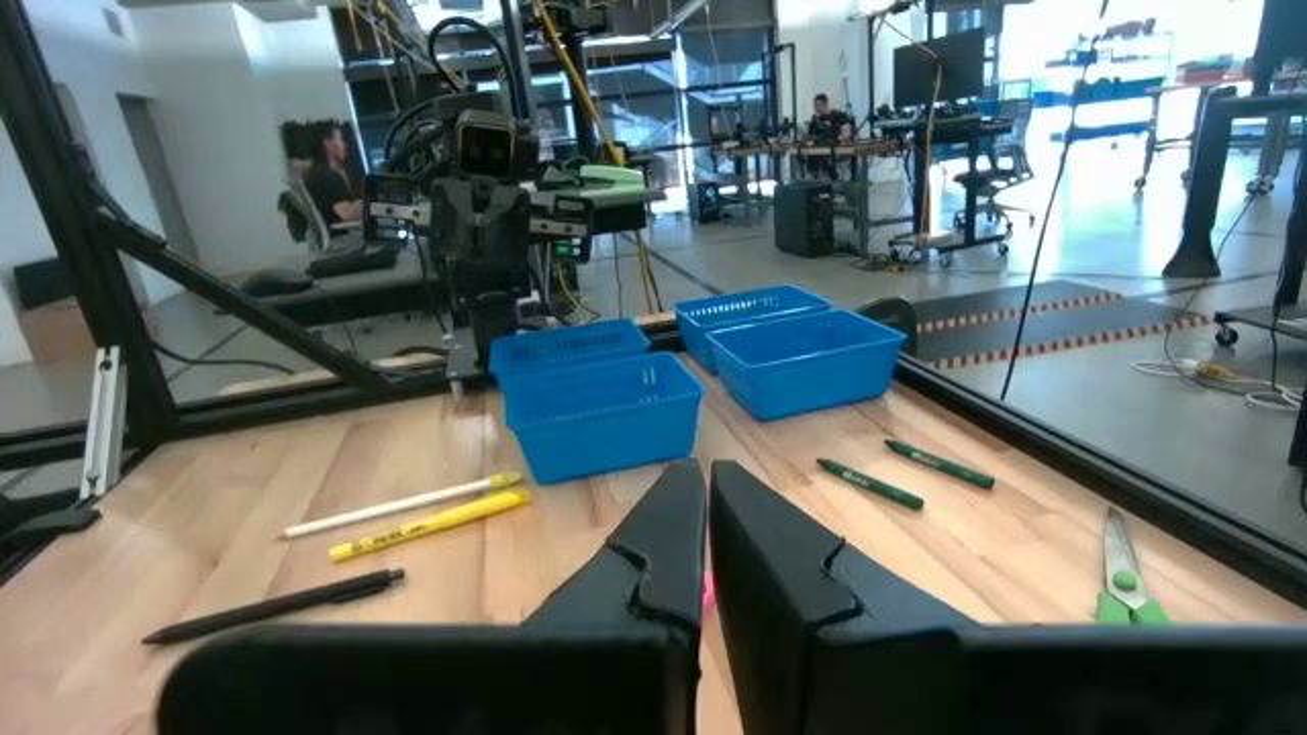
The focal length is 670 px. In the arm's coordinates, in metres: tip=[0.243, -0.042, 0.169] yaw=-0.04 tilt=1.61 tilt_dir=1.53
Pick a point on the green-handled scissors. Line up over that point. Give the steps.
Green-handled scissors: pixel (1128, 609)
Spot straight below the gripper: below the picture
Offset right in the picture ≈ 0.204 m
Offset up in the picture ≈ 0.171 m
Picture right, in the arm's axes = (cos(yaw), sin(yaw)) = (cos(-0.04), sin(-0.04)) = (0.999, -0.040)
Picture up, in the arm's axes = (-sin(yaw), cos(yaw)) = (0.040, 0.999)
Move = offset right · picture right + offset up · picture up = 0.204 · (0.999, -0.040) + 0.171 · (0.040, 0.999) = (0.211, 0.163) m
Goal = tip + move = (0.243, -0.042) + (0.211, 0.163) = (0.454, 0.121) m
Length of the move = √(0.211² + 0.163²) = 0.267 m
Lined up before moving (within 0.02 m)? 0.267 ≥ 0.02, so no
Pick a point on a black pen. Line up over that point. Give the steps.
Black pen: pixel (364, 584)
Spot straight below the gripper: below the picture
Offset right in the picture ≈ -0.206 m
Offset up in the picture ≈ 0.244 m
Picture right, in the arm's axes = (cos(yaw), sin(yaw)) = (cos(-0.04), sin(-0.04)) = (0.999, -0.040)
Picture up, in the arm's axes = (-sin(yaw), cos(yaw)) = (0.040, 0.999)
Move = offset right · picture right + offset up · picture up = -0.206 · (0.999, -0.040) + 0.244 · (0.040, 0.999) = (-0.196, 0.252) m
Goal = tip + move = (0.243, -0.042) + (-0.196, 0.252) = (0.047, 0.210) m
Length of the move = √((-0.196)² + 0.252²) = 0.319 m
Lined up before moving (within 0.02 m)? 0.319 ≥ 0.02, so no
